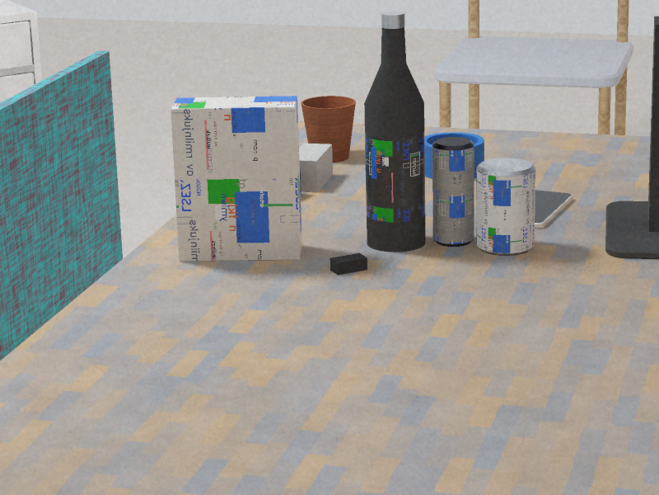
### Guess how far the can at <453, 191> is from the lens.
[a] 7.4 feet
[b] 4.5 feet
a

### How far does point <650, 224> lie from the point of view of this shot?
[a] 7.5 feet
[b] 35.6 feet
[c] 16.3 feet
a

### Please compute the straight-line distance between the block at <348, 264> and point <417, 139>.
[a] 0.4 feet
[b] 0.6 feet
b

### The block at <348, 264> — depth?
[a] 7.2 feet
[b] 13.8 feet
a

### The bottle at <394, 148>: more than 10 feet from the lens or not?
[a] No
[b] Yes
a

